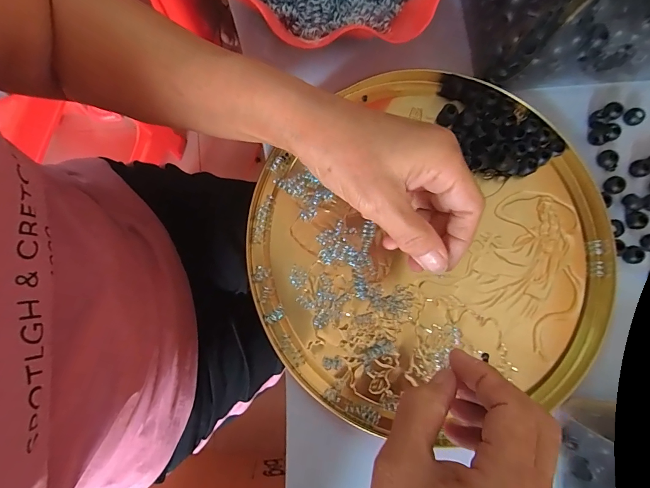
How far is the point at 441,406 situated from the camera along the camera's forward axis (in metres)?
0.19

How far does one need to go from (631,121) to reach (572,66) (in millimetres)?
99

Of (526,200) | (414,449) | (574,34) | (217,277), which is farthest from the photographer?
(217,277)

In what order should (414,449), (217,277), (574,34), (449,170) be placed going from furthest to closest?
1. (217,277)
2. (574,34)
3. (449,170)
4. (414,449)

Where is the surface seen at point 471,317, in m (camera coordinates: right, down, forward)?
(0.119, 0.060, 0.292)

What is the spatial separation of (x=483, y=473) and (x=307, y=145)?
182 millimetres

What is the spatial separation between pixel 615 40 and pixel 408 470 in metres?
0.32

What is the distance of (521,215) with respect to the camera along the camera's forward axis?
312 mm

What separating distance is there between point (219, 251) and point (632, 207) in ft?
1.36

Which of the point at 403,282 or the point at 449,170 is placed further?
the point at 403,282

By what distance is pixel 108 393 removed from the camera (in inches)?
9.92

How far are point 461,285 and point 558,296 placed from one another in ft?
0.28

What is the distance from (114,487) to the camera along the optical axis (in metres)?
0.33

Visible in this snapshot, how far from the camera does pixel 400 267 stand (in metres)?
0.30

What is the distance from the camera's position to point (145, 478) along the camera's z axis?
347 mm

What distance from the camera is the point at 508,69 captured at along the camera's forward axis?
0.974 ft

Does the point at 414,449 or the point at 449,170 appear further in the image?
the point at 449,170

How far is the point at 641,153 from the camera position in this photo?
32.8 centimetres

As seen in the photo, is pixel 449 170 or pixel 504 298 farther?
pixel 504 298

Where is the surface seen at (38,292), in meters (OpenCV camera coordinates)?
(-0.166, 0.028, 0.209)

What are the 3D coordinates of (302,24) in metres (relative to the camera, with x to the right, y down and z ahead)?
(-0.018, -0.171, 0.281)

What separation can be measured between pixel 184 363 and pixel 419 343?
0.23 m

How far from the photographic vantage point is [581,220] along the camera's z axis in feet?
1.04
